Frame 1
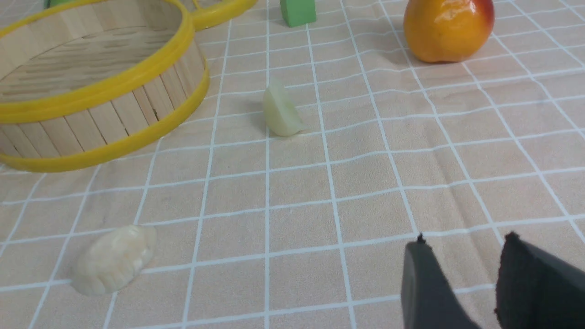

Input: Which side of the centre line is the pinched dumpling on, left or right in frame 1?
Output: left
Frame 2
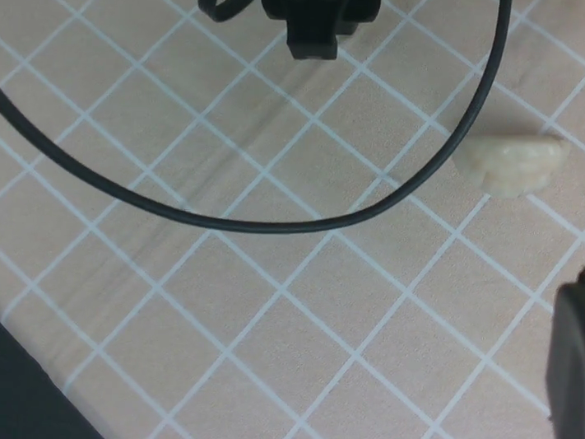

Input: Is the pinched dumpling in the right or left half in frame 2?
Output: right
